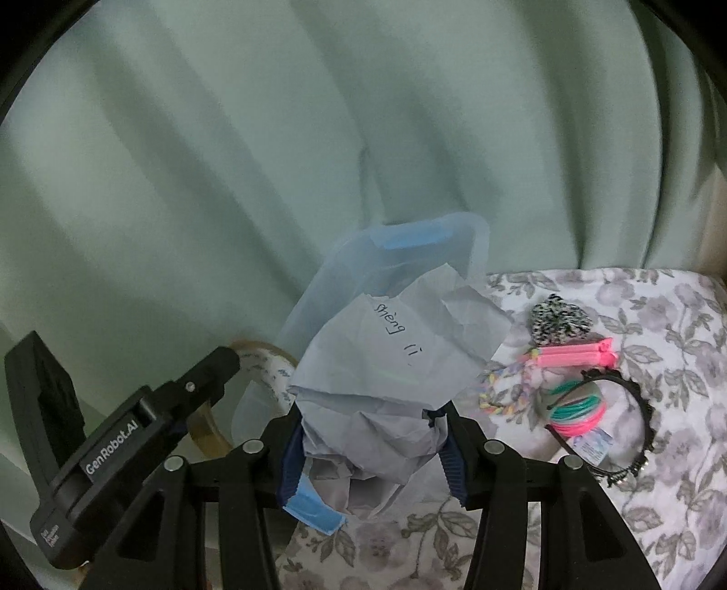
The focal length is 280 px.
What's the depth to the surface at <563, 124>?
19.6 centimetres
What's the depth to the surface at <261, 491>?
6.1 centimetres
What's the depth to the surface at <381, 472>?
8.5 centimetres
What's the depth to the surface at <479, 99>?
19.6 centimetres
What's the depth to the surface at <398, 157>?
29.6 centimetres
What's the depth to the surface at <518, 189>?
27.0 centimetres
